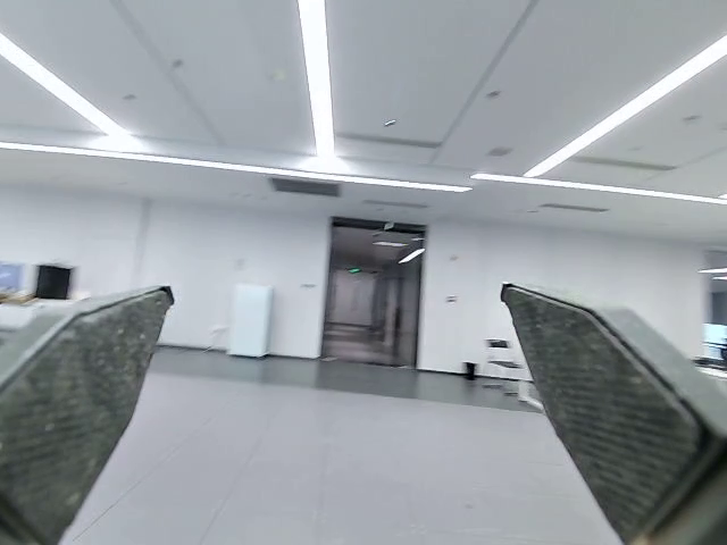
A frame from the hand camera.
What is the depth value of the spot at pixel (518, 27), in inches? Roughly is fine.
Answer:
78 in.
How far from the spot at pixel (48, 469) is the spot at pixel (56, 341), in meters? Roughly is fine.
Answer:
0.03 m.
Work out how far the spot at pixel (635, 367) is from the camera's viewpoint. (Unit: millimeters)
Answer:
69 mm.
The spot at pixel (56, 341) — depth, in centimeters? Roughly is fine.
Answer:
7 cm.
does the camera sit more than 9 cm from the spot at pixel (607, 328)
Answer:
No.
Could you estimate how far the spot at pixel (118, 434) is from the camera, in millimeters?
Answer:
88 mm.
